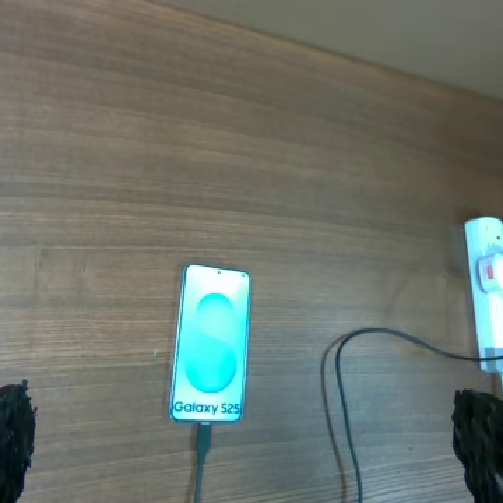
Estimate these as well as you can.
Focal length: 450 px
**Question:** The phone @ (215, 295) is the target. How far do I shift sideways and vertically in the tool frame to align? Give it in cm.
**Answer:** The in-plane displacement from the gripper axis to the phone @ (215, 295) amounts to 3.6 centimeters to the left and 16.3 centimeters down.

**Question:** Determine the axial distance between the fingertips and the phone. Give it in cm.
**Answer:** 31.2 centimeters from the fingertips.

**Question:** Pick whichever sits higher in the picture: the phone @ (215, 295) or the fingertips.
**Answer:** The phone @ (215, 295) is higher in the picture.

